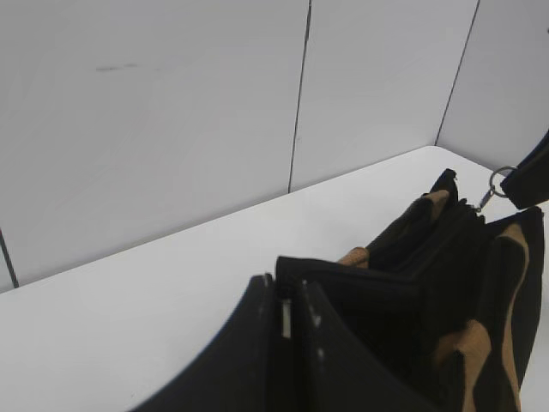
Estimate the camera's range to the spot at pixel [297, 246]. roughly 22.2 inches
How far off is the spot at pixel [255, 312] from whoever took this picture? roughly 3.7 inches
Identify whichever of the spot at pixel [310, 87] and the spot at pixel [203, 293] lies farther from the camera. the spot at pixel [310, 87]
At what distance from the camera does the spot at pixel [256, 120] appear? roughly 22.7 inches
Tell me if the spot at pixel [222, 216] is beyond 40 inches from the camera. nope
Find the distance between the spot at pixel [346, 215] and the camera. roughly 24.8 inches
